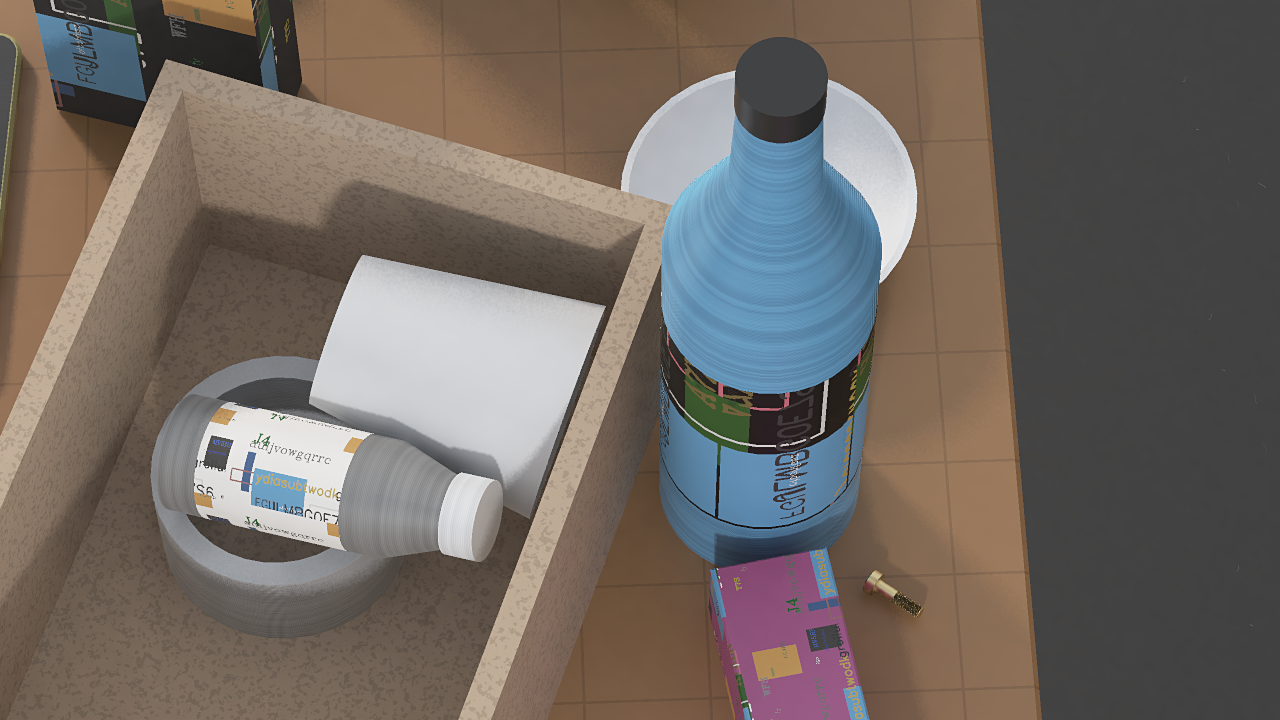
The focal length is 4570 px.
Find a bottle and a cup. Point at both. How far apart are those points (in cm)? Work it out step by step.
Bottle: at (767, 327), depth ≈ 155.2 cm
Cup: at (458, 370), depth ≈ 163.7 cm
Offset across the image ≈ 10.9 cm
Depth offset = 163.7 − 155.2 = 8.5 cm
Distance = √(offset across the image² + depth offset²) = √(10.9² + 8.5²) = 13.8 cm
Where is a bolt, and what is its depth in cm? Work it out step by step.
Location: (890, 593)
Opposite edges: (867, 578), (920, 613)
Size in the image = √((920 − 867)² + (613 − 578)²) = 64 px
Actual size ≈ 2.4 cm
Depth = focal length × actual size ÷ size in the image = 4570 × 2.4 ÷ 64 = 171.4 cm
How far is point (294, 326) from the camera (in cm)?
176.7
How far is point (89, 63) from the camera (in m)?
1.774
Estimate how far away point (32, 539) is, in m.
1.655
